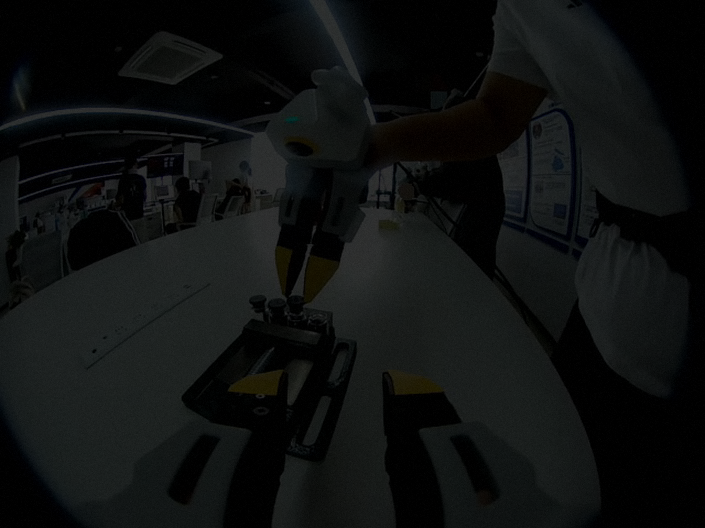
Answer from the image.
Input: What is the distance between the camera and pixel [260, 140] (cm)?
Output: The depth is 521.0 centimeters.
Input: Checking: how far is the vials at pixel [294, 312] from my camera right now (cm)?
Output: Roughly 22.2 centimeters from the viewpoint.
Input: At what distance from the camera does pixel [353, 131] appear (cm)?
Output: The camera is 15.7 centimeters from pixel [353, 131].
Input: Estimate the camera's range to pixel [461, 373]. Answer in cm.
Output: Approximately 21.2 centimeters.
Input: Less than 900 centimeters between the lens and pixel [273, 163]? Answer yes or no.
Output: yes
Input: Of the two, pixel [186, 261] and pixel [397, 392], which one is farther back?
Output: Pixel [186, 261] sits farther back.
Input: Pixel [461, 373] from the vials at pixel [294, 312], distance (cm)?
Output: I'd say 18.9 centimeters.
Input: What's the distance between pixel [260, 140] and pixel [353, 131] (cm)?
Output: The distance is about 642.7 centimeters.
